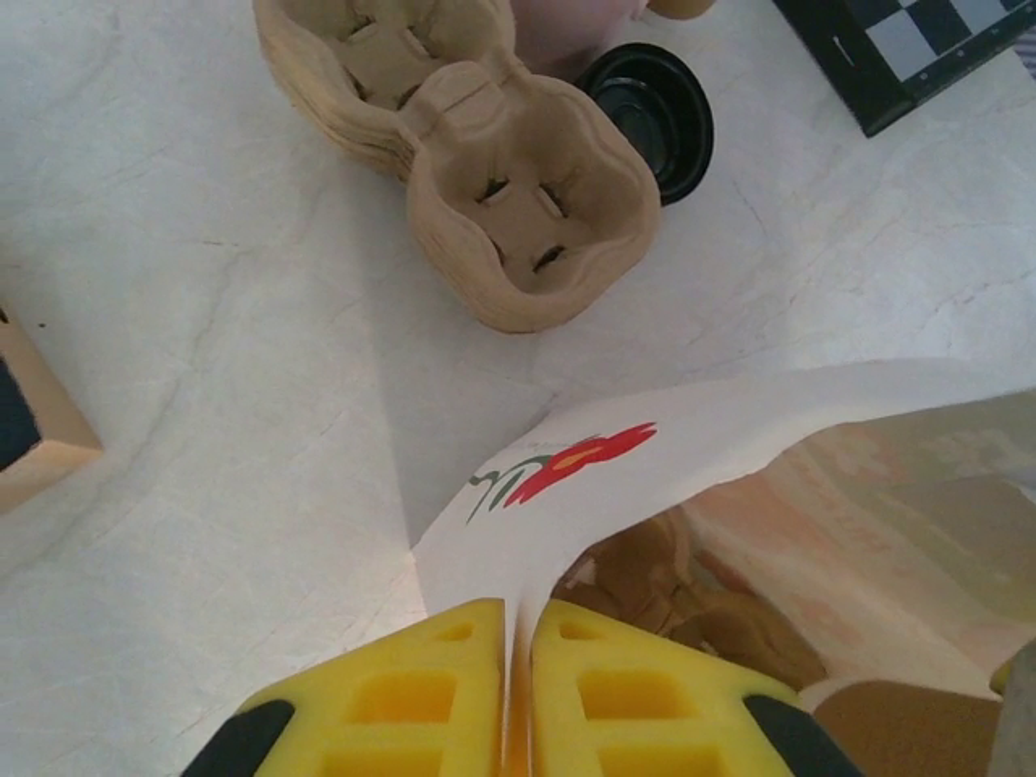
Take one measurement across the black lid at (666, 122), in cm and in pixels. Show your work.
Actual size ≈ 8.6 cm
Endpoints: (612, 48), (704, 174)
Apparent size = √((704 - 612)² + (174 - 48)²) = 156 px
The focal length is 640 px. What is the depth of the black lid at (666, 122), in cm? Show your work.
Depth = focal length · actual size / apparent size = 640 · 8.6 / 156 = 35.3 cm
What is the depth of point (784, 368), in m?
0.400
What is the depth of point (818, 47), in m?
0.439
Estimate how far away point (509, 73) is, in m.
0.298
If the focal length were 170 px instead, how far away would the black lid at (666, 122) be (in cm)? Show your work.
Depth = focal length · actual size / apparent size = 170 · 8.6 / 156 = 9.4 cm
